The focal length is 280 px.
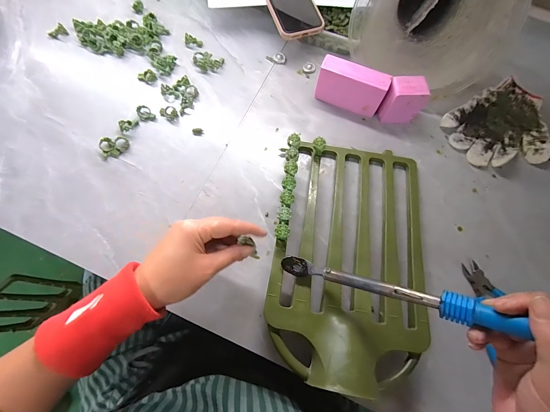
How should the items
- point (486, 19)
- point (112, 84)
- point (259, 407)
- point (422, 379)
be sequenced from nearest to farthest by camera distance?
point (259, 407) → point (422, 379) → point (486, 19) → point (112, 84)

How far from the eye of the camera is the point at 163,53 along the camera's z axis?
0.501m

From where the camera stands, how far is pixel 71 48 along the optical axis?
0.500 meters

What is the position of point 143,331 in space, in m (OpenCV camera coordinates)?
(-0.248, 0.237, 0.524)

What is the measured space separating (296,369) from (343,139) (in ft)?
1.150

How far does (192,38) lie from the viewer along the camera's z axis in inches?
20.13

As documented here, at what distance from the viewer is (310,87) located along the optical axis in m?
0.500

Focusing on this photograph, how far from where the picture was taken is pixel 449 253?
412 mm

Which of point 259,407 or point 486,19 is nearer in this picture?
point 259,407

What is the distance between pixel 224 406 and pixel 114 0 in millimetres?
723

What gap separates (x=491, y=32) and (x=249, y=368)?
0.603m

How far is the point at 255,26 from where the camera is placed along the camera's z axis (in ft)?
1.777

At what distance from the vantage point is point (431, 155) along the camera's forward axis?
469mm

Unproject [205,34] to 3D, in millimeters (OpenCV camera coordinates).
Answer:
(-134, -328, 530)

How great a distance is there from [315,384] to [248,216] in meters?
0.228

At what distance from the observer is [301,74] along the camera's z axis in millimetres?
510

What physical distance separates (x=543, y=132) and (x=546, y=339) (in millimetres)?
442

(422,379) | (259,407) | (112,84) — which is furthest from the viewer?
(112,84)

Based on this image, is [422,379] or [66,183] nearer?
[422,379]

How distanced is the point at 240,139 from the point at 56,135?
293mm

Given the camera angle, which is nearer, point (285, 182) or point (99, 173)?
point (285, 182)

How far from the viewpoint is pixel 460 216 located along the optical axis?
17.11 inches

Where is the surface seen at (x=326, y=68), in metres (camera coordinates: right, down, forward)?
(0.080, -0.215, 0.432)
